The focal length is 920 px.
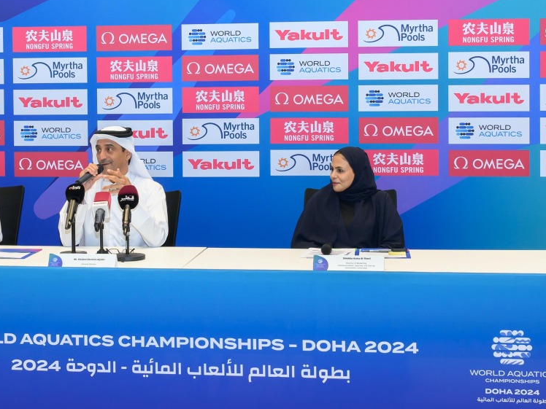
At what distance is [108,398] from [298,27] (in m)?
2.52

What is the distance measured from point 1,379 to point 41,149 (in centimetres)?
211

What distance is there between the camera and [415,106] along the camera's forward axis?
5.21 meters

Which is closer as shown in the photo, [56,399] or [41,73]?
[56,399]

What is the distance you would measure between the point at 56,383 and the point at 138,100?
2.18 metres

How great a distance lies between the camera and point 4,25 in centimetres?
531

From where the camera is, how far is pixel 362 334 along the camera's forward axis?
11.3 ft

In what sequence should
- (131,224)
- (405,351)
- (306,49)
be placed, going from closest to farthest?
(405,351) → (131,224) → (306,49)

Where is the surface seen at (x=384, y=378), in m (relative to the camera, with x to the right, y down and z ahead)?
(0.41, 0.64, 3.46)

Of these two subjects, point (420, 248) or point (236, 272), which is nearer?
point (236, 272)

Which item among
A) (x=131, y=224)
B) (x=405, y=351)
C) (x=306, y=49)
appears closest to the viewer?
(x=405, y=351)

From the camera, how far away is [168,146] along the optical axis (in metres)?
5.33

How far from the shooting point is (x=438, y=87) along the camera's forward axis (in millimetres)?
5187

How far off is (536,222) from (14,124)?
10.00ft

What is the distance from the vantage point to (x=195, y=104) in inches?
208

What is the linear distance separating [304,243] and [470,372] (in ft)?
4.39

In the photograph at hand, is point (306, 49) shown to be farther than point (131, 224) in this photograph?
Yes

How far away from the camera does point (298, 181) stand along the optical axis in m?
5.30

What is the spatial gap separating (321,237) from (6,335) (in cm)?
166

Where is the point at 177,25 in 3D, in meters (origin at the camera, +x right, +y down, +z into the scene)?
(-0.55, -1.03, 5.24)

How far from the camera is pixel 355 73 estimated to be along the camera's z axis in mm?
5207

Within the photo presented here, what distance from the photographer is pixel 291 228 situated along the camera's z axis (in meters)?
5.32

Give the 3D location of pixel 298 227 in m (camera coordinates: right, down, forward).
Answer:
(0.12, 0.12, 4.63)
